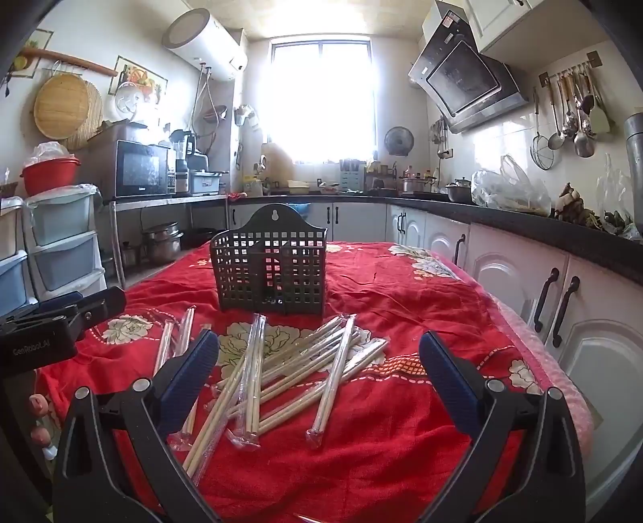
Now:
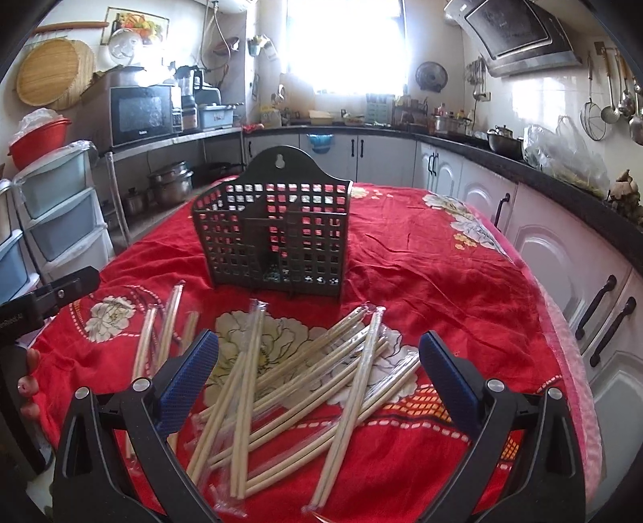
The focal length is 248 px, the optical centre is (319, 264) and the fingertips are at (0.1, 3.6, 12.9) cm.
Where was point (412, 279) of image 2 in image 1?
[377, 298]
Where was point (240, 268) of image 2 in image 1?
[245, 293]
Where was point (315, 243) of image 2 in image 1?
[301, 277]
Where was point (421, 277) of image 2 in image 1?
[384, 296]
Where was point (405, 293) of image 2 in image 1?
[372, 307]
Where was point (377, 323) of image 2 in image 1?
[351, 324]
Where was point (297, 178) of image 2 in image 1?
[287, 228]
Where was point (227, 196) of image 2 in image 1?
[233, 241]
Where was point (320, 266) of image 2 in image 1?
[306, 294]
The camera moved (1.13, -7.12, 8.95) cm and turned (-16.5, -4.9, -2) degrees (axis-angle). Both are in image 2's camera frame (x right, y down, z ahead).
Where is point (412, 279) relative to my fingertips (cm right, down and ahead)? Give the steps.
Same point in image 1: (377, 298)
Lens distortion: small
Corrected for the turn = (377, 298) rotated by (16.5, 4.9, 2) degrees = (400, 228)
Disparity in y = 228 - 279 = -51 px
Pixels from centre = 228 - 264 = -36 px
Depth = (focal length * move down - pixels from centre * move ahead) / disparity = (248 * (-7.12) - (-36) * 8.95) / (-51) = (-1765.76 - (-322.2)) / (-51) = -1443.56 / (-51) = 28.3 cm
Right of the camera ≈ 11.3 cm
Down from the camera ≈ 1.8 cm
From the fingertips = (right, down, depth) - fingertips = (11.3, 1.8, 28.3) - (0.1, 3.6, 12.9) = (11.2, -1.8, 15.4) cm
Between the fingers? no
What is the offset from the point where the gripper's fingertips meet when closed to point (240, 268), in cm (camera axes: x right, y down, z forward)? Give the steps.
Same point in image 1: (245, 293)
Lens distortion: small
Corrected for the turn = (245, 293) rotated by (16.5, 4.9, 2) degrees = (267, 219)
Disparity in y = 219 - 268 = -49 px
Pixels from centre = 219 - 264 = -45 px
Depth = (focal length * move down - pixels from centre * move ahead) / disparity = (248 * (-7.12) - (-45) * 8.95) / (-49) = (-1765.76 - (-402.75)) / (-49) = -1363.01 / (-49) = 27.8 cm
Right of the camera ≈ -9.1 cm
Down from the camera ≈ 0.4 cm
From the fingertips = (right, down, depth) - fingertips = (-9.1, 0.4, 27.8) - (0.1, 3.6, 12.9) = (-9.2, -3.2, 14.9) cm
Between the fingers? no
